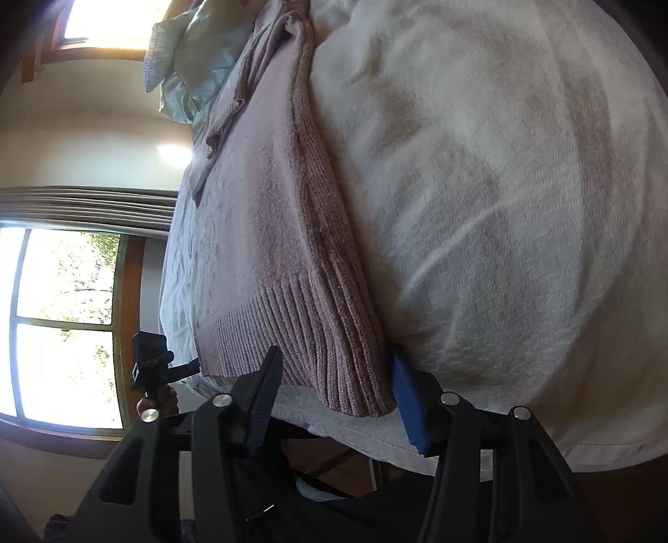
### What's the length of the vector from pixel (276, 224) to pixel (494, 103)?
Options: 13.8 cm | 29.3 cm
13.8 cm

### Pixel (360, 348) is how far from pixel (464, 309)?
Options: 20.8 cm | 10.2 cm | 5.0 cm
5.0 cm

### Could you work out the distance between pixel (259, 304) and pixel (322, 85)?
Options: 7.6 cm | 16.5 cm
16.5 cm

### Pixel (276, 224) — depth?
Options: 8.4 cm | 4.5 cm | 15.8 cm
15.8 cm

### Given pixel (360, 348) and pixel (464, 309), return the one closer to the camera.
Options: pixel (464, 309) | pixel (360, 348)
pixel (464, 309)

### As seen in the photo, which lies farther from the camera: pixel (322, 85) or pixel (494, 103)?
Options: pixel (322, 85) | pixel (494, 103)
pixel (322, 85)

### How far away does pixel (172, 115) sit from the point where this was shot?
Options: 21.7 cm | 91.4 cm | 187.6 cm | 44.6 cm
91.4 cm

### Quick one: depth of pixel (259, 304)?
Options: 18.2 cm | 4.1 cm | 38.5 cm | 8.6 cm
18.2 cm

